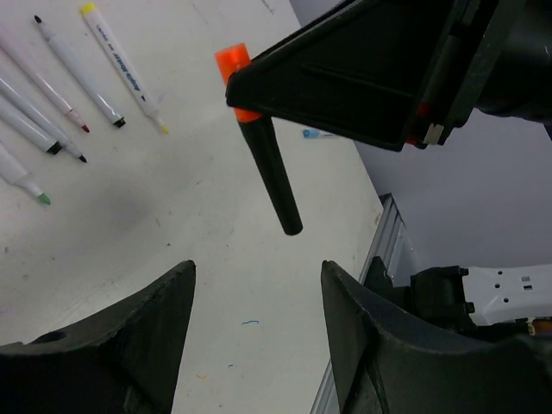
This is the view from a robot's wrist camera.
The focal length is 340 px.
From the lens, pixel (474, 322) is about 0.406 meters away.
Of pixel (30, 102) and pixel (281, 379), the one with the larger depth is pixel (281, 379).
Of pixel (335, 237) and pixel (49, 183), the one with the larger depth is pixel (335, 237).
